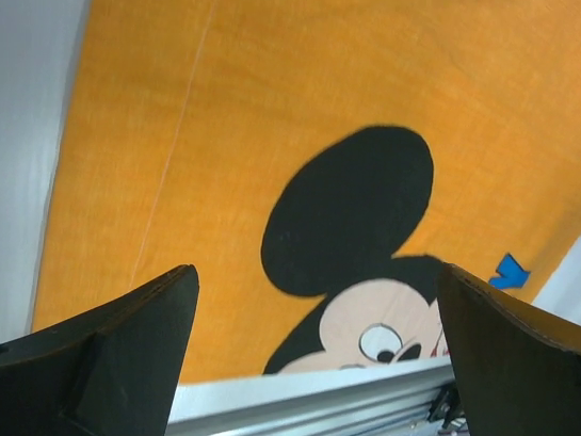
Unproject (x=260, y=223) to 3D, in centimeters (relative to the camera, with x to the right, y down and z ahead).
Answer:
(-1.8, 0.3, 25.9)

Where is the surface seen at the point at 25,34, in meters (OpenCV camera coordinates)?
(-0.100, -0.069, 0.162)

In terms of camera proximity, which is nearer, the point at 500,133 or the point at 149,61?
the point at 149,61

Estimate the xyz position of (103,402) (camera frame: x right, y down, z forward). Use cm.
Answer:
(-3.9, 3.8, 8.7)

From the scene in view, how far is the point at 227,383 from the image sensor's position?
33.0cm

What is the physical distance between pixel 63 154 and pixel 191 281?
0.311 ft

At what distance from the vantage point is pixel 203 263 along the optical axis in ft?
0.841

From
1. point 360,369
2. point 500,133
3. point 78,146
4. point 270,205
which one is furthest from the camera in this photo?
point 360,369

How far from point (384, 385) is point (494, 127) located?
306mm

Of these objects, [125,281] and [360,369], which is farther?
[360,369]

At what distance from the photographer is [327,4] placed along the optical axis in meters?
0.205

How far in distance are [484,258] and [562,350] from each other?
370 mm

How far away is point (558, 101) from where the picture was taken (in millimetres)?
328

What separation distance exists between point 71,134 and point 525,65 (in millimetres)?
292

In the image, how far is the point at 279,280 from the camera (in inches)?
11.56

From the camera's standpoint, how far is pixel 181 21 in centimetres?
18.2

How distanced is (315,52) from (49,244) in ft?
0.539

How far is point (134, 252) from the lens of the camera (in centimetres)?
23.2

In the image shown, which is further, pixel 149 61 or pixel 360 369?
pixel 360 369

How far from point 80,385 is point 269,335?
25.0cm

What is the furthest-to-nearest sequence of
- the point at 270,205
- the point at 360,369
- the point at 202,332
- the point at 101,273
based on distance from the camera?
1. the point at 360,369
2. the point at 202,332
3. the point at 270,205
4. the point at 101,273

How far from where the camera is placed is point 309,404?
41.2 cm

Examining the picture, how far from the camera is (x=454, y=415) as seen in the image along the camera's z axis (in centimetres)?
59.0
